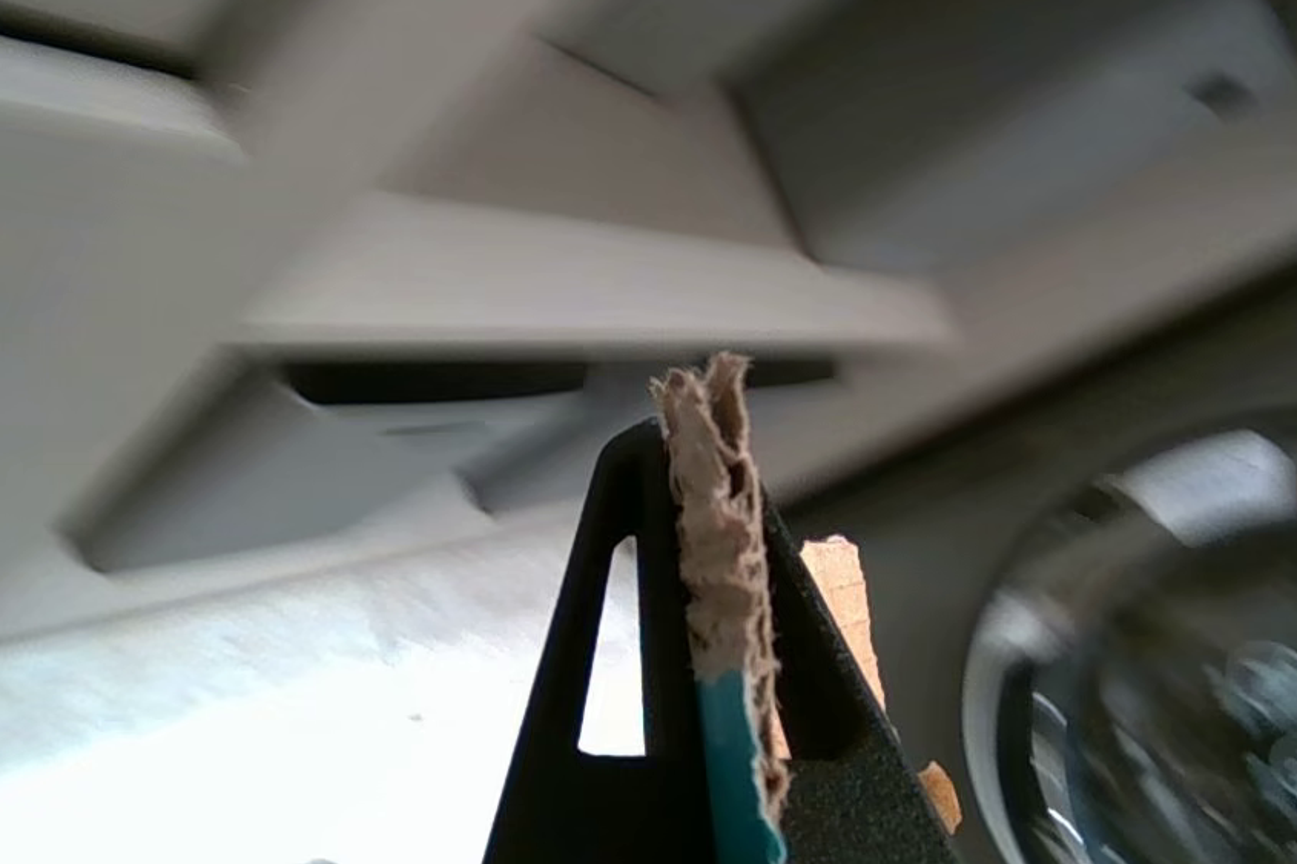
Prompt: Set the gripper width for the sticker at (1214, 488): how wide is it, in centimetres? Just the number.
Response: 7.4

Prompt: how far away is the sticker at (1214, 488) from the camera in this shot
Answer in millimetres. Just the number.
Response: 771

